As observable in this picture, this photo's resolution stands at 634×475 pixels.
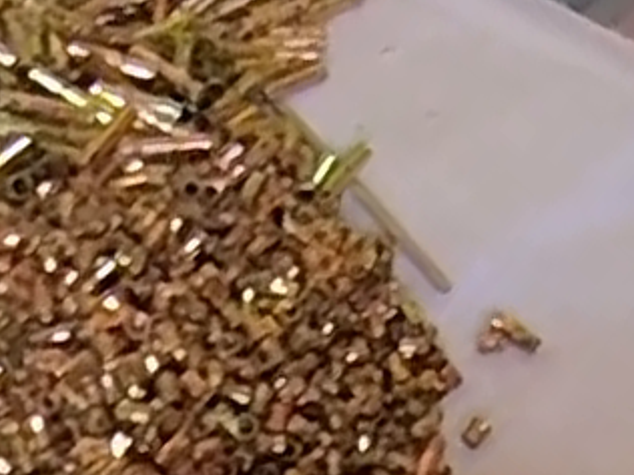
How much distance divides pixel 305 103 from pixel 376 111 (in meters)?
0.035

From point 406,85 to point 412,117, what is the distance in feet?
0.069

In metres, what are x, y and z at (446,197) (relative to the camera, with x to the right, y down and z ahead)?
(0.059, -0.018, 0.572)

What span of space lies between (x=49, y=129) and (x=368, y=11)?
20.3 centimetres

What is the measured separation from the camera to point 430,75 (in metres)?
0.626

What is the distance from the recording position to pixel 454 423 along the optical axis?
0.512m

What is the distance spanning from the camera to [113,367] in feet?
1.491

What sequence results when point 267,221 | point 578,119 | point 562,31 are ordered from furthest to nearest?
point 562,31, point 578,119, point 267,221

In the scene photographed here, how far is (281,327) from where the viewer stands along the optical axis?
0.492m

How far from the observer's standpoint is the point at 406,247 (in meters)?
0.563

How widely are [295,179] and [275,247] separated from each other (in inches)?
2.42

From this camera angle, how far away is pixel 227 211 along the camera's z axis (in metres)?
0.518

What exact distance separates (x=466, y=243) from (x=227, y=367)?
0.138 m

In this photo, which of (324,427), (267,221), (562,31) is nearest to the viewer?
(324,427)

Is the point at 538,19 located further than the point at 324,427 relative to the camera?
Yes

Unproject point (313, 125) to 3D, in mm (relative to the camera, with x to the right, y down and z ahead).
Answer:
(-1, -54, 614)

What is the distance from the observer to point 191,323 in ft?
1.573

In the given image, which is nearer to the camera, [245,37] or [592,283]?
[592,283]

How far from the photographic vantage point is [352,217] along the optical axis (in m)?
0.575

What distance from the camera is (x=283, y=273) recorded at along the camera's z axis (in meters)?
0.507

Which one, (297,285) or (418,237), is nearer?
(297,285)

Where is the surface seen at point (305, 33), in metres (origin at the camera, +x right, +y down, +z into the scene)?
(-0.005, -0.104, 0.648)

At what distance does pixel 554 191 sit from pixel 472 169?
39mm
